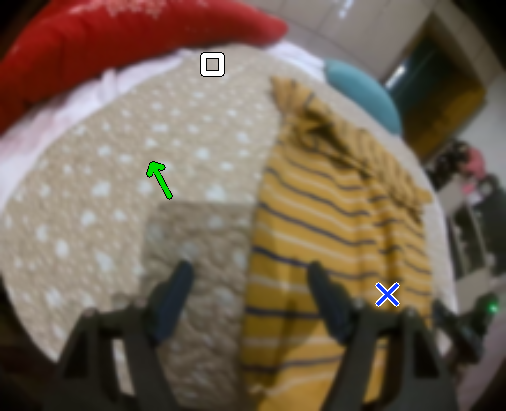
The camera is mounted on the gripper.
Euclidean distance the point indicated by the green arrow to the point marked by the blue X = 26.6 centimeters.
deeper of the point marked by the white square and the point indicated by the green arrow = The point marked by the white square.
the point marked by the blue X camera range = 16.0 centimeters.
